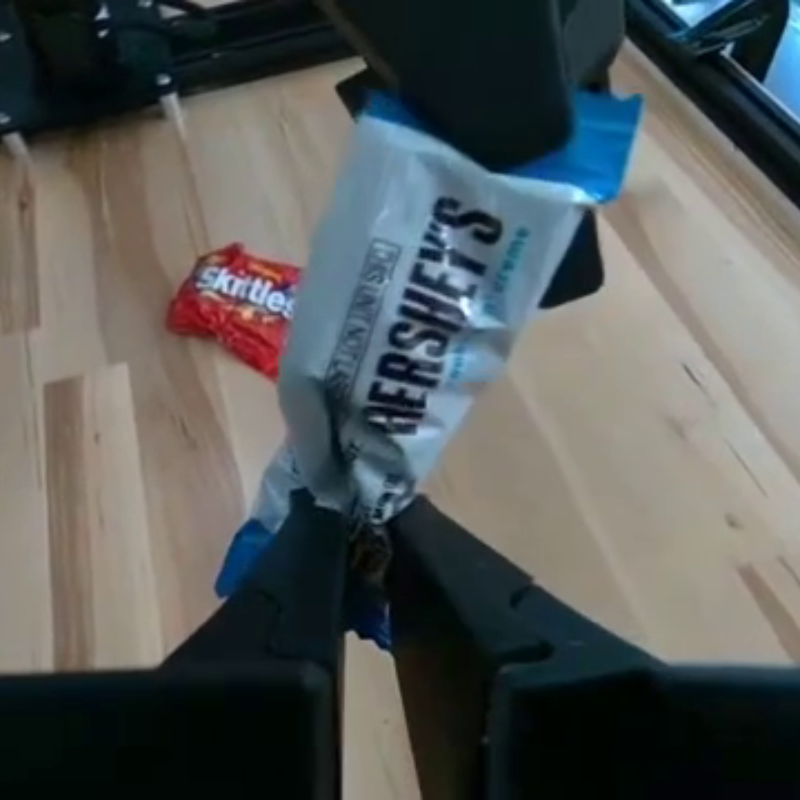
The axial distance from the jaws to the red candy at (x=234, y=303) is 26.2 cm.
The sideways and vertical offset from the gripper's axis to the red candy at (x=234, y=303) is 4.9 cm to the left and 2.6 cm down.
